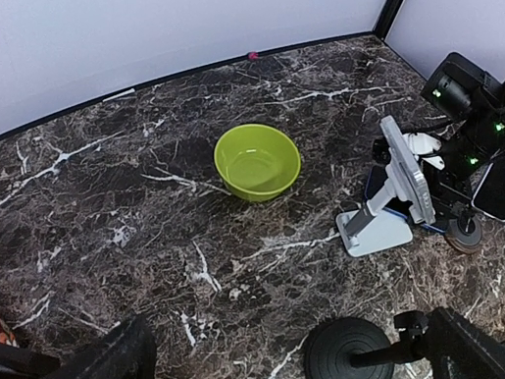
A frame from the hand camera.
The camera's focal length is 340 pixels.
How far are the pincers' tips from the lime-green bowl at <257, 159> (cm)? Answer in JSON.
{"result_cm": 39.4}
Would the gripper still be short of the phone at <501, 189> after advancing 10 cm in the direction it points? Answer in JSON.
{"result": true}
